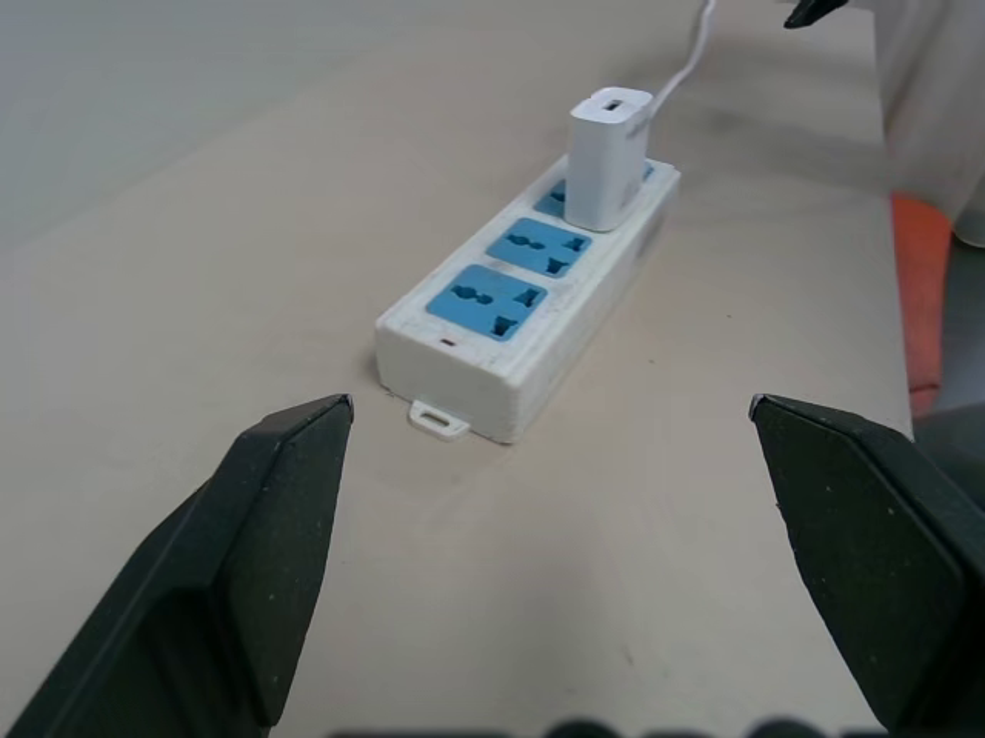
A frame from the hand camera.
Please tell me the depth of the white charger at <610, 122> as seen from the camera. 21.5 centimetres.
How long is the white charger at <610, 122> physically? 5.6 centimetres.
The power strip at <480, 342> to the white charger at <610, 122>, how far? 9.3 centimetres.
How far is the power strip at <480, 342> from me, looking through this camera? 19.7 centimetres.
